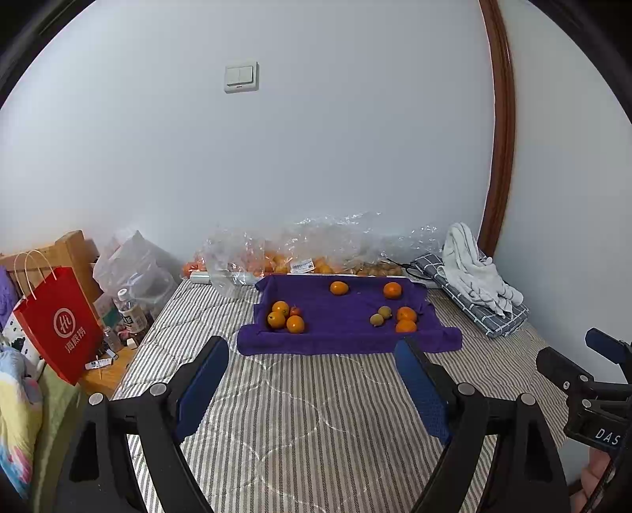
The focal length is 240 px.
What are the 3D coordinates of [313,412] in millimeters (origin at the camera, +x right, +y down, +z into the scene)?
(-1, 187, 289)

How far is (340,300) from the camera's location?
1.729ft

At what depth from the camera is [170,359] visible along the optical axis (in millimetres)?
348

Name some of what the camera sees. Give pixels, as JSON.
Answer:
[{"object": "red bag", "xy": [59, 323]}]

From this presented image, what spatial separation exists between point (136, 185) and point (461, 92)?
1023mm

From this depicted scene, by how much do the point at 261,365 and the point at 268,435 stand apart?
12.6 cm

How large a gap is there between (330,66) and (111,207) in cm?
78.0

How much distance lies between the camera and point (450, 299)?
1.822ft

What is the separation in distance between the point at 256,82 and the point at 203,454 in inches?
29.37

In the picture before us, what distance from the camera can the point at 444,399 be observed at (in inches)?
2.63

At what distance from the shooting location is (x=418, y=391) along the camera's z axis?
0.279 ft

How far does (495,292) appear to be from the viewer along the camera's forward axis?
454mm

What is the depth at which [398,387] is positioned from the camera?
325 mm

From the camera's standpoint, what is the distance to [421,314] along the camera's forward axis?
461mm

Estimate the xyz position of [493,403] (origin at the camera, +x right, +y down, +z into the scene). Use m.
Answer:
(0.067, 0.048, 0.061)

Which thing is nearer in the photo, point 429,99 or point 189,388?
point 189,388

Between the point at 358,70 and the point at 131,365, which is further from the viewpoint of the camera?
the point at 358,70

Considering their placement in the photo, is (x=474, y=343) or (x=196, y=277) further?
(x=196, y=277)
